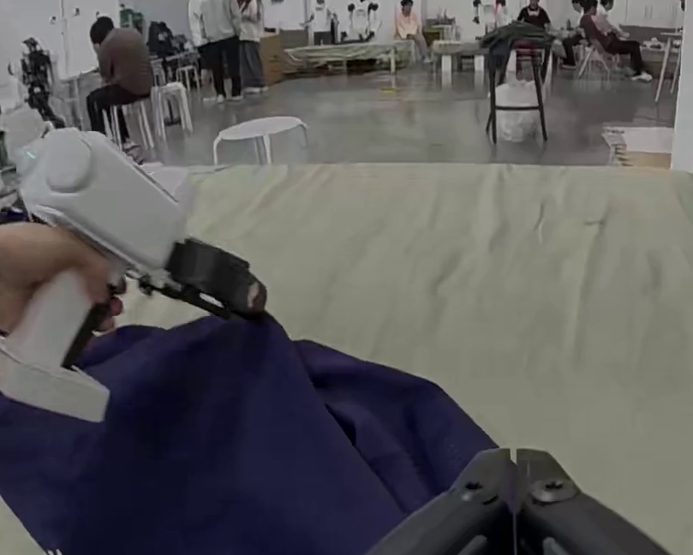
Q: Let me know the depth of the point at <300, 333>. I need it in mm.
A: About 523 mm from the camera.
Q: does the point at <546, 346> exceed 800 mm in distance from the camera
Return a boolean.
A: False
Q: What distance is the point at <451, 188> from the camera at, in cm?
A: Depth: 85.4 cm.
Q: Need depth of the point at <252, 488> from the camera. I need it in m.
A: The camera is 0.317 m from the point at <252, 488>.
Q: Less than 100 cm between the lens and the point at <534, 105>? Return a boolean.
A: False
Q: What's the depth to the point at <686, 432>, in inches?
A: The camera is 11.9 in from the point at <686, 432>.
